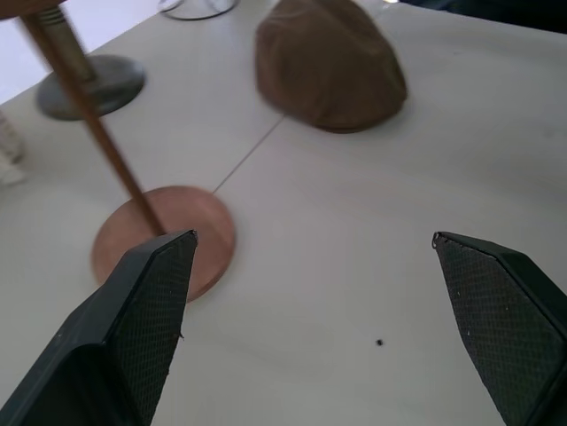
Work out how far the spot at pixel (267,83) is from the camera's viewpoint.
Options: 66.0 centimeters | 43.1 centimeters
43.1 centimeters
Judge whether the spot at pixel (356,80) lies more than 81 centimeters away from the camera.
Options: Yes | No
No
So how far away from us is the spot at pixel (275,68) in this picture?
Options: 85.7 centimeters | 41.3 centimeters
41.3 centimeters
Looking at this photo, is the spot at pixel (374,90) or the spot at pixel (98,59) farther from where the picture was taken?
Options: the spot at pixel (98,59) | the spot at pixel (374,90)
the spot at pixel (98,59)
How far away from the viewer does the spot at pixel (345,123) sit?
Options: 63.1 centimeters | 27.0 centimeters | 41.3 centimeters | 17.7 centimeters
41.3 centimeters
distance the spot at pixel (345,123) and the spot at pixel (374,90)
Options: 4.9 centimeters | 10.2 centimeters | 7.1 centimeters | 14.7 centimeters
4.9 centimeters
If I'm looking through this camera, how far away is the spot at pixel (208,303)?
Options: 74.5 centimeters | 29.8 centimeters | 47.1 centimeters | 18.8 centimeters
29.8 centimeters
